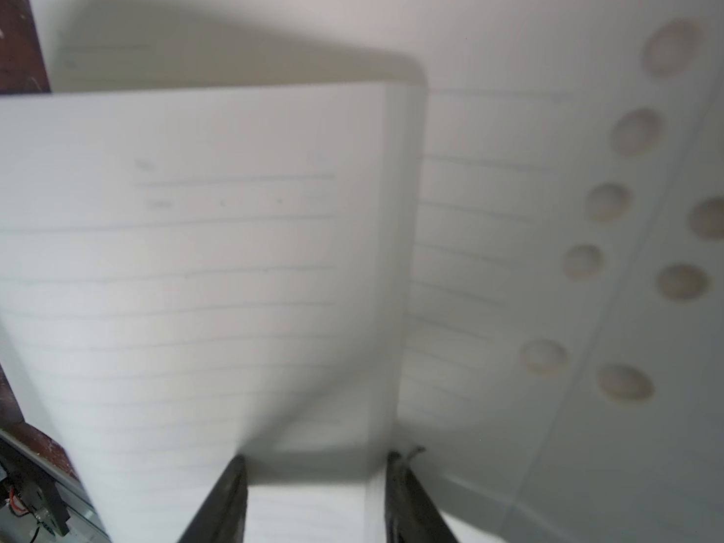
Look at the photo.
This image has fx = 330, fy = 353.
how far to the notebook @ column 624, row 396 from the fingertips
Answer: 0.073 meters from the fingertips.
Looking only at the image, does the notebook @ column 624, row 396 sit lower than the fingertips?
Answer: No.
